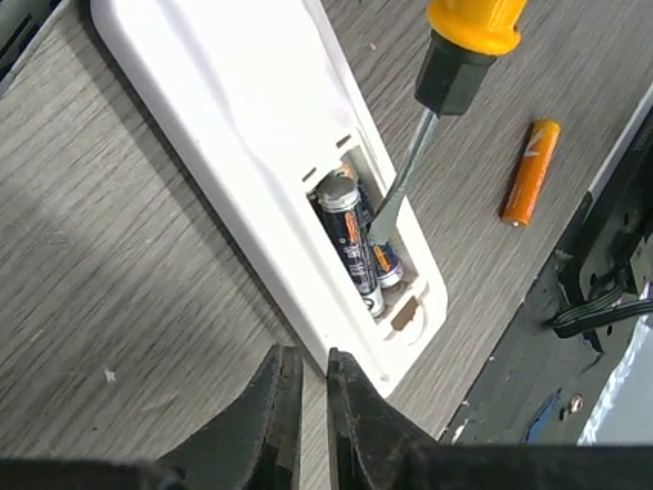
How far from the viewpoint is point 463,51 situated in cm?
11.8

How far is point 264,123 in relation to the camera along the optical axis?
0.13m

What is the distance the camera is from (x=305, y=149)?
142mm

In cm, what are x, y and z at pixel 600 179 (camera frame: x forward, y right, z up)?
(29.5, 13.4, 3.2)

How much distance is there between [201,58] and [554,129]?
16.4 centimetres

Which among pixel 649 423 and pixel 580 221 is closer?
pixel 580 221

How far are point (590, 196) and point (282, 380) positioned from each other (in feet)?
0.74

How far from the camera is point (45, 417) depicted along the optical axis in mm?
128

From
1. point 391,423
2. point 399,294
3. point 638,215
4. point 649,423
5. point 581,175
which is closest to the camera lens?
point 391,423

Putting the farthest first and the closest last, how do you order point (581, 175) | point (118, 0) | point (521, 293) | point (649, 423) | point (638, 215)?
1. point (649, 423)
2. point (638, 215)
3. point (581, 175)
4. point (521, 293)
5. point (118, 0)

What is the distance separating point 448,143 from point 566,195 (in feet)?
0.30

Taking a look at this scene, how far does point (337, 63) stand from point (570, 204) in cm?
17.2

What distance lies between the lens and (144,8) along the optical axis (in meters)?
0.11

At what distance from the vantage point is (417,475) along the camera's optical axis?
0.04m

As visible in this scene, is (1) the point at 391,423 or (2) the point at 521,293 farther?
(2) the point at 521,293

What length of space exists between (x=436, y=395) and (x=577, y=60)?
6.18 inches

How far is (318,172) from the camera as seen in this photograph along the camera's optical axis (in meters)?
0.14

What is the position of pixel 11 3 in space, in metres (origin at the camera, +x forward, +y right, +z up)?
(0.106, -0.055, 0.042)

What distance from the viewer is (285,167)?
0.455 ft

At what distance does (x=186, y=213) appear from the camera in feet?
0.48

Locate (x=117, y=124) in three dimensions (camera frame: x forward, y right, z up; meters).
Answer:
(0.132, -0.045, 0.026)

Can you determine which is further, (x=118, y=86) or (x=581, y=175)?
(x=581, y=175)

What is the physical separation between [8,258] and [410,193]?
4.83 inches
